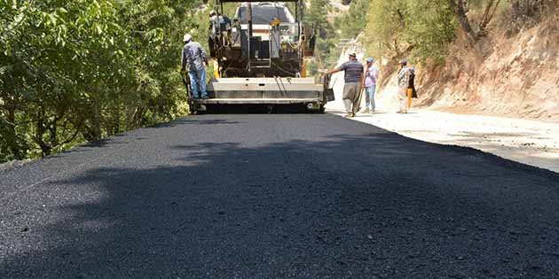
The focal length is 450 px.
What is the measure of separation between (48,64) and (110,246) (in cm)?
495

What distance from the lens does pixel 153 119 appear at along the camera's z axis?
15.3 meters

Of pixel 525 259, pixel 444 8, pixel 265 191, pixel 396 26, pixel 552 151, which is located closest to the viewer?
pixel 525 259

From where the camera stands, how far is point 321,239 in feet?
7.76

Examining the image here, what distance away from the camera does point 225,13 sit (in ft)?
45.5

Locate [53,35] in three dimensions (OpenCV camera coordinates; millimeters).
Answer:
(-2766, -1272, 5465)

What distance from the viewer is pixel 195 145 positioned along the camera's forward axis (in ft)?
17.9

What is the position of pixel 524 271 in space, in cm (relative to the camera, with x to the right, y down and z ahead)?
(110, 59, 200)

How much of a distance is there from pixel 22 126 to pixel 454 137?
9.20 m

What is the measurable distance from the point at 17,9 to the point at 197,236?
13.7ft

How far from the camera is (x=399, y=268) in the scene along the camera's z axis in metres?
2.03

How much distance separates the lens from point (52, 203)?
2.98 m

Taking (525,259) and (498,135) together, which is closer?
(525,259)

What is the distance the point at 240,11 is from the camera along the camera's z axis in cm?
1247

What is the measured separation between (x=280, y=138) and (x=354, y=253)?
13.1 ft

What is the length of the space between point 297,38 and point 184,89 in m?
4.40

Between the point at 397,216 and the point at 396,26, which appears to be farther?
the point at 396,26

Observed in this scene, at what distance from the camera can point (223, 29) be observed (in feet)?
39.0

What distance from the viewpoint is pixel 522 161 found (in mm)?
4941

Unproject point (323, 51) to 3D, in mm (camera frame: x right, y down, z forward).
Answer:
(6652, -13304, 67562)

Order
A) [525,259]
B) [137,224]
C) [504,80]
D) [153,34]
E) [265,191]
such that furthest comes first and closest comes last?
[504,80] → [153,34] → [265,191] → [137,224] → [525,259]

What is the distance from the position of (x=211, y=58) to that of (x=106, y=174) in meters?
8.89

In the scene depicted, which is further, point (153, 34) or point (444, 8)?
point (444, 8)
